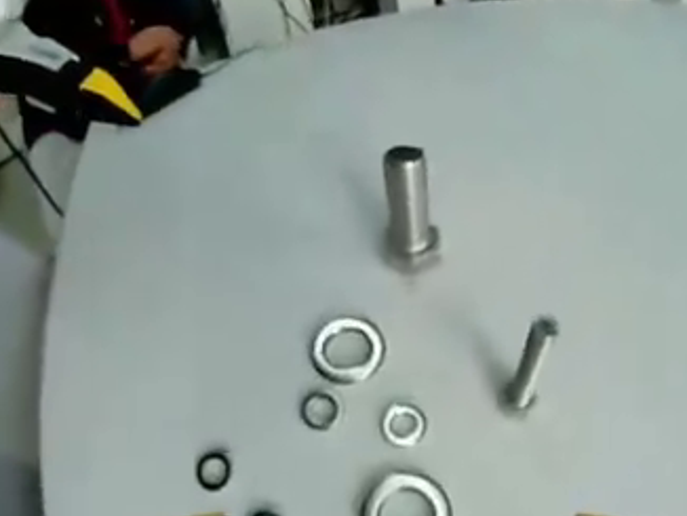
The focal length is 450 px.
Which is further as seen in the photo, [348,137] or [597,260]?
[348,137]

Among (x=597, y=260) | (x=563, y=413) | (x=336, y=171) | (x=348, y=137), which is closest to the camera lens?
(x=563, y=413)

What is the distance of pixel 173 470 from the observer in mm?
178

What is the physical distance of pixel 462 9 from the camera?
54.8 centimetres

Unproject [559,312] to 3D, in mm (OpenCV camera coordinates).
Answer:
(105, 24, 199)

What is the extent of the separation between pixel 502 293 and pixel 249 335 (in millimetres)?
130

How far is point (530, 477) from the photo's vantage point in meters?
0.150

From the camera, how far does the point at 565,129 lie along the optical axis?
307 mm

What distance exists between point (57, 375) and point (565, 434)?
0.281 metres

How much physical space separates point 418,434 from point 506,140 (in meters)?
0.225

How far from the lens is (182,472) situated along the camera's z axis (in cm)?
17.7

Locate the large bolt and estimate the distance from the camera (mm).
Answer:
[409,205], 204 mm

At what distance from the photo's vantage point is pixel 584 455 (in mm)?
150

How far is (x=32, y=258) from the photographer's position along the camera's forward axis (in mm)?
319

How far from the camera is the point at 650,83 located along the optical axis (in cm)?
36.0

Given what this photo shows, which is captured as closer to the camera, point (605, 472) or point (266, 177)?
point (605, 472)

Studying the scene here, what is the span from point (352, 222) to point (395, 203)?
0.202 feet

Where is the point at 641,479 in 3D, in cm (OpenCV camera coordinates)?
(12.3, 8.7, 13.6)
